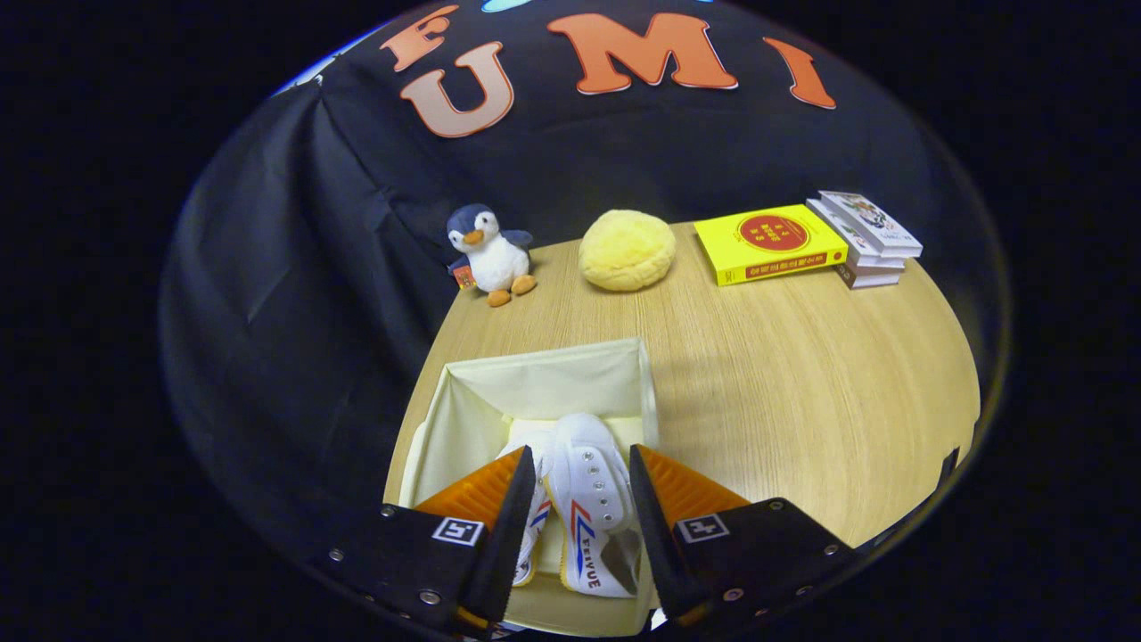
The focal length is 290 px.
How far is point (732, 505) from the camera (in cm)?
7.7
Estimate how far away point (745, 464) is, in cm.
27.1
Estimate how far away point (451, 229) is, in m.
0.486
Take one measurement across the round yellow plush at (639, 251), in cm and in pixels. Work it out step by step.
Physical size ~ 15.8 cm
Opposite edges: (579, 246), (674, 255)
Size in pixels = sqrt((674 - 579)**2 + (255 - 246)**2) = 95 px
